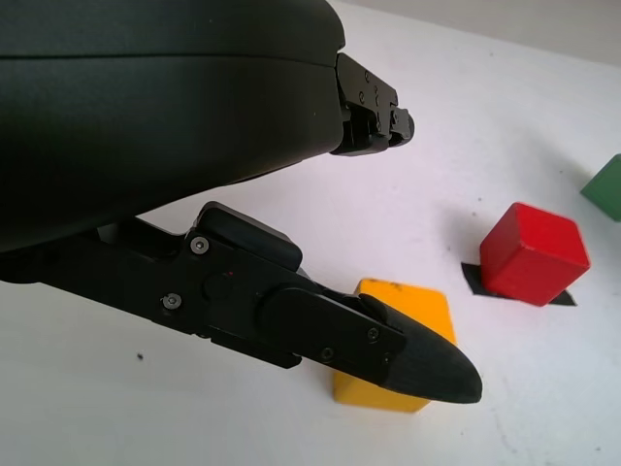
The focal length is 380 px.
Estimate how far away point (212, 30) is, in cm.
5.7
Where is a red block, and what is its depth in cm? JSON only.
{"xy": [534, 252], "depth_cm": 23.1}
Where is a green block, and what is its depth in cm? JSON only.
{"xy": [603, 191], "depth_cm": 36.5}
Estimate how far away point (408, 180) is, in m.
0.329
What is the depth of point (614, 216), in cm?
36.1
